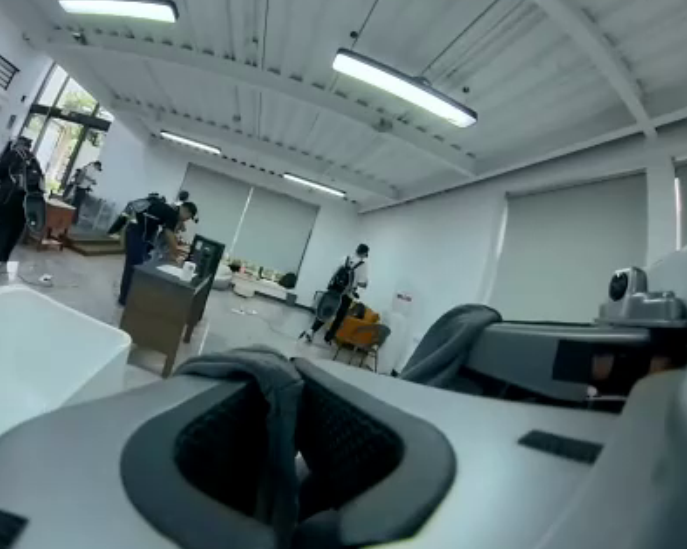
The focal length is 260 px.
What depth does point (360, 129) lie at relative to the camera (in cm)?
291.4

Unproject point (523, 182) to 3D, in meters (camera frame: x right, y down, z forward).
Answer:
(1.977, -0.896, 2.579)

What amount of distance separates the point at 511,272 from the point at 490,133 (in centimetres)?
141.3

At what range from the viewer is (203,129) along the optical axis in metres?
3.420

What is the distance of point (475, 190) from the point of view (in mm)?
3218

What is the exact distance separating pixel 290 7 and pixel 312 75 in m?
0.782

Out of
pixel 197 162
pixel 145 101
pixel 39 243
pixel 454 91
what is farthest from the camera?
pixel 197 162

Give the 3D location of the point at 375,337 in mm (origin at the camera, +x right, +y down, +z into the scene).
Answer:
(410, 785, 3395)

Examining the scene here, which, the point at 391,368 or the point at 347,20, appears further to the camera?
the point at 391,368

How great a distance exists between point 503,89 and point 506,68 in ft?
0.772

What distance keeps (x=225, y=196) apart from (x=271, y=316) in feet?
7.650

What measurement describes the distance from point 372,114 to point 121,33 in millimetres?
2928

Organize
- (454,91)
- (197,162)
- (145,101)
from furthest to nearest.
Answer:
(197,162) → (145,101) → (454,91)

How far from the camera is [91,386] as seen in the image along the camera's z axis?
0.632 meters

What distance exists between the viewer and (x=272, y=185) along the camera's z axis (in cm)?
446.9

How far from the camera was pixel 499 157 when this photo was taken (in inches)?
103.55

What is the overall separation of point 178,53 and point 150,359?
116.68 inches

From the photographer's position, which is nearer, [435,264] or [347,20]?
[347,20]

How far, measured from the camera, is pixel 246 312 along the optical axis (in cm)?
411.3

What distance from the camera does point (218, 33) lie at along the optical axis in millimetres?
1558

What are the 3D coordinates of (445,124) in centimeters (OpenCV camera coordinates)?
(110.2, -146.3, 242.4)

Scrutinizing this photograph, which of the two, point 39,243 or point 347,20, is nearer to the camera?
point 347,20

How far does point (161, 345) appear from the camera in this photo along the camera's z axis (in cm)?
156.0
